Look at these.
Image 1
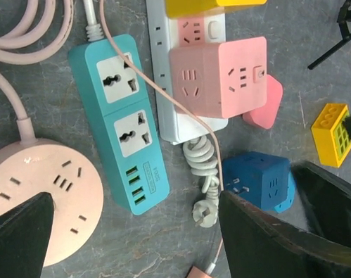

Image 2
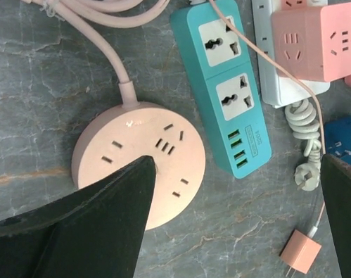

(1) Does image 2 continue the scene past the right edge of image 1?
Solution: No.
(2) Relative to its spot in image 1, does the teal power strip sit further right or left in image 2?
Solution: Right.
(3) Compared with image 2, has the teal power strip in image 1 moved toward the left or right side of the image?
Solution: Left.
